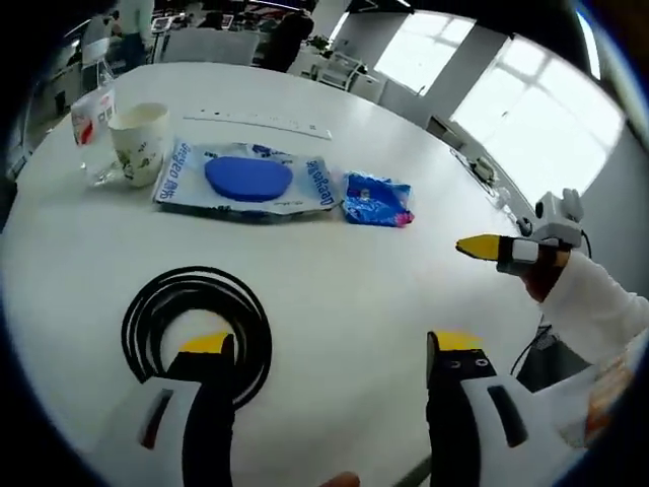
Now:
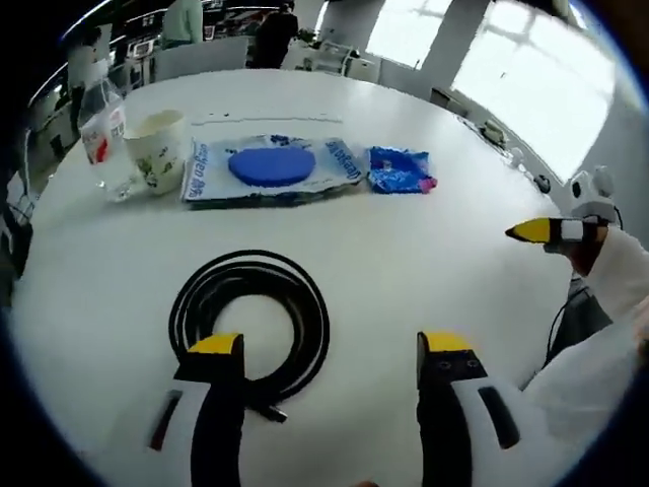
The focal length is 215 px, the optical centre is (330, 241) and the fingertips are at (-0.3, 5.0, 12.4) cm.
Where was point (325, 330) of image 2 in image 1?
[269, 351]
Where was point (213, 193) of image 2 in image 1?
[183, 198]
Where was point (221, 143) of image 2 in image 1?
[202, 145]
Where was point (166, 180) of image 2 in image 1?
[143, 174]
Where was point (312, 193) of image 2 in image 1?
[280, 215]
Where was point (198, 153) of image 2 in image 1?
[177, 153]
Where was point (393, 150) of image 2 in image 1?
[374, 179]
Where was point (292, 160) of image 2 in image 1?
[268, 176]
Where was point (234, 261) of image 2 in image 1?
[190, 274]
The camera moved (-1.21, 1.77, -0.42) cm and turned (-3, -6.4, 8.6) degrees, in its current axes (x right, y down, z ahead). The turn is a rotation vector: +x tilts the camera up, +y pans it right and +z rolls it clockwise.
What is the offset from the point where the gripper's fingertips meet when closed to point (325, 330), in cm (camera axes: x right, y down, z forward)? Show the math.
Same point in image 1: (269, 351)
Lens distortion: too large to triangulate
Depth: about 14.8 cm
Right of the camera: about -0.3 cm
Down from the camera: about 6.5 cm
Offset = (right, down, depth) - fingertips = (-0.3, 6.5, 14.8) - (-0.3, 5.0, 12.4) = (0.0, 1.5, 2.4) cm
Between the fingers? no
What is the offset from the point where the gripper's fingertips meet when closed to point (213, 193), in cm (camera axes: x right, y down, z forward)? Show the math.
Same point in image 1: (183, 198)
Lens distortion: too large to triangulate
Depth: about 19.2 cm
Right of the camera: about -11.9 cm
Down from the camera: about -4.9 cm
Offset = (right, down, depth) - fingertips = (-11.9, -4.9, 19.2) - (-0.3, 5.0, 12.4) = (-11.6, -9.9, 6.8) cm
Between the fingers? no
